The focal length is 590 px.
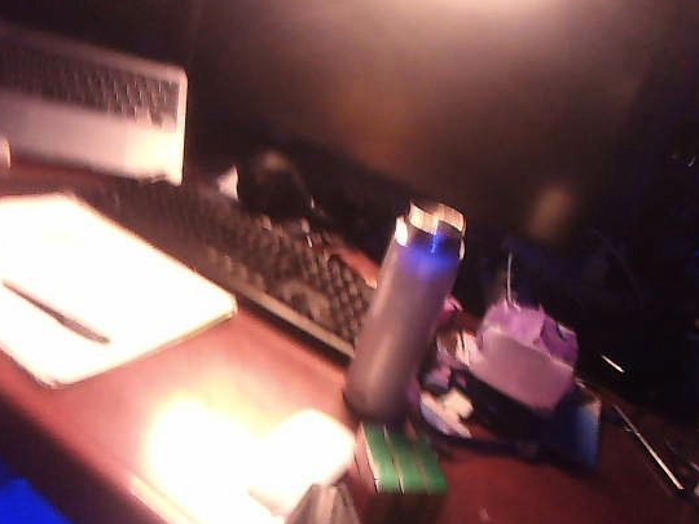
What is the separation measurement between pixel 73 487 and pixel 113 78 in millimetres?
717

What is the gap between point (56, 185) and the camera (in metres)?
0.822

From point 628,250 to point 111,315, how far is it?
86.8cm

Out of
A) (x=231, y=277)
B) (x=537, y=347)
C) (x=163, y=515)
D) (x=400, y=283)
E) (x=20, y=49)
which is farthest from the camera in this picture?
(x=20, y=49)

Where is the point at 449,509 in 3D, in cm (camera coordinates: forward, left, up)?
(48.6, -8.3, -20.5)

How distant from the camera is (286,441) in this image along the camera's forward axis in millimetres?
486

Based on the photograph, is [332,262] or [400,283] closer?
[400,283]

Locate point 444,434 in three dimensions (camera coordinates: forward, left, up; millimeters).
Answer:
(558, -91, -165)

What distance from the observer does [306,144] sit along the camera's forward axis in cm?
94.5

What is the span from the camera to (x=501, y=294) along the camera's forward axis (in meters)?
0.831

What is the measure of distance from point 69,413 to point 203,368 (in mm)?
125

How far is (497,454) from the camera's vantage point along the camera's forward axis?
0.569m

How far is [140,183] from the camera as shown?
85.1cm

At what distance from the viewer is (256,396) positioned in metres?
0.551

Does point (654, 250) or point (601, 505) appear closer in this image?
point (601, 505)

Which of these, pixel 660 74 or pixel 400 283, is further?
pixel 660 74

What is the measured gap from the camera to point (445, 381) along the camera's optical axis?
645mm

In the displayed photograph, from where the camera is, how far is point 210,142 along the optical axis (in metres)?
1.051

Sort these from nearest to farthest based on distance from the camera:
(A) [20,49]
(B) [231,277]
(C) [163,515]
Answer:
(C) [163,515]
(B) [231,277]
(A) [20,49]

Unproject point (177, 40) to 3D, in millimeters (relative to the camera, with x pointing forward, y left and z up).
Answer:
(1015, 288, 374)

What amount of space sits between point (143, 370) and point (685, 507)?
541 mm

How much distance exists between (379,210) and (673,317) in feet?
1.547

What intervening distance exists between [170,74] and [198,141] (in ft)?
0.389
